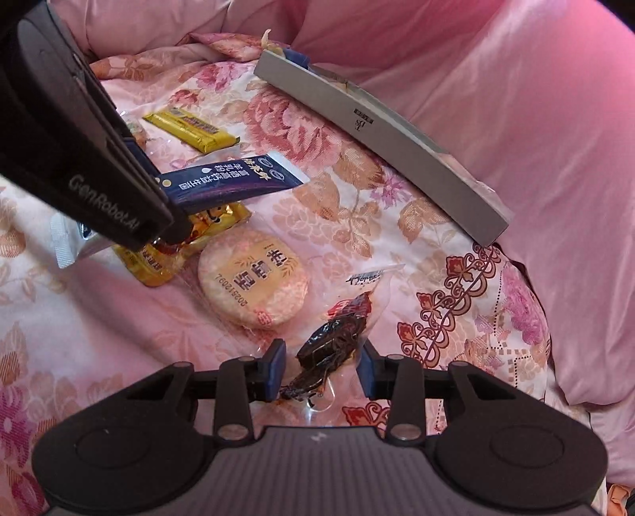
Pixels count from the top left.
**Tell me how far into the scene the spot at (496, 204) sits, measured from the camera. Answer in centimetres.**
It's 25.7 centimetres away.

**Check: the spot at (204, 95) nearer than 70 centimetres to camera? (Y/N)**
Y

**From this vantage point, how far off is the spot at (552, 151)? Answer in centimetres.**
Close to 35.7 centimetres.

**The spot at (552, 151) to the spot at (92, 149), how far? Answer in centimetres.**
They're about 58.3 centimetres apart.

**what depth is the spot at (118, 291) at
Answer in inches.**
Close to 5.2 inches.

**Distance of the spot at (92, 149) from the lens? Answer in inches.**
About 2.0 inches from the camera.

